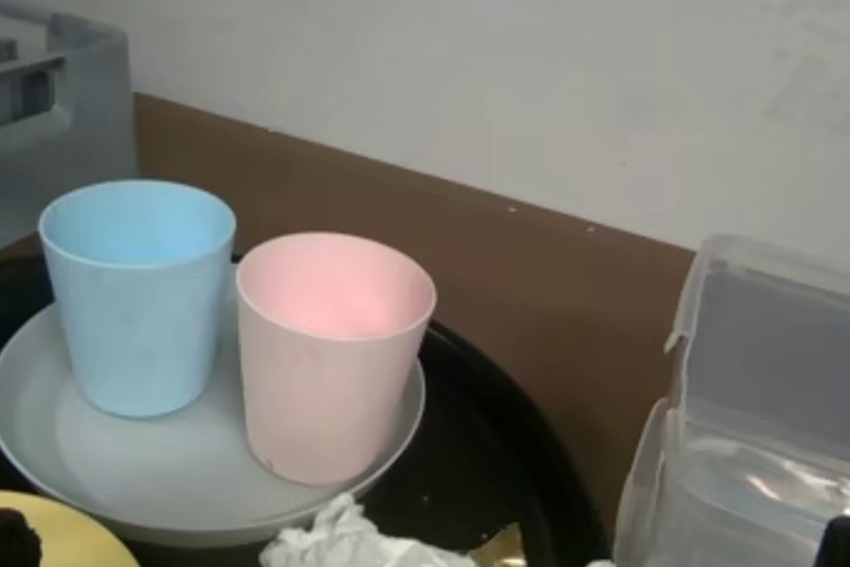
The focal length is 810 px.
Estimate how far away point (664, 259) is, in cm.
59.2
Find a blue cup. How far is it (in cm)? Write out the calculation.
Pixel: (137, 235)
Edge pixels: (137, 182), (137, 416)
Span in the image = 416 - 182 = 234 px
True span ≈ 10.1 cm
Distance = focal length × true span / span in the image = 810 × 10.1 / 234 = 35.0 cm
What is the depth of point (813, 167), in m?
0.559
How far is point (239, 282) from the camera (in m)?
0.299
